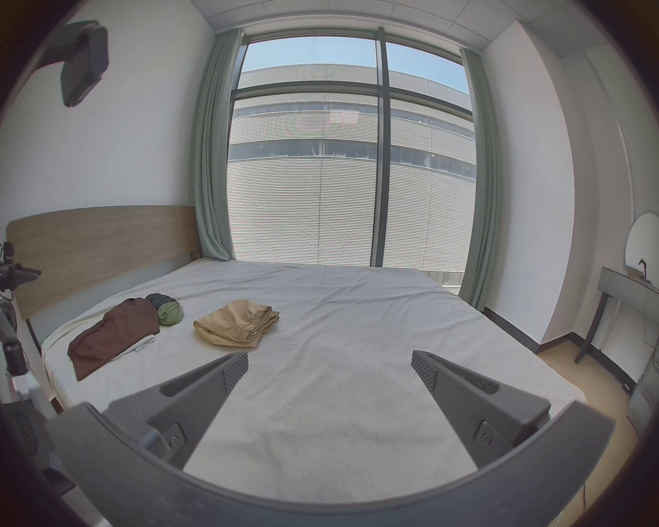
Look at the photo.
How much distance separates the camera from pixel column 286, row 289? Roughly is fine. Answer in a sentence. That's 0.9 m.
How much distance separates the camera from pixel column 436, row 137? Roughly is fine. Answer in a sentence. That's 1.3 m.
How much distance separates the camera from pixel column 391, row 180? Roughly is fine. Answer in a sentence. That's 1.4 m.
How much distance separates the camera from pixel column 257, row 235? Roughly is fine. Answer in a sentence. That's 1.5 m.
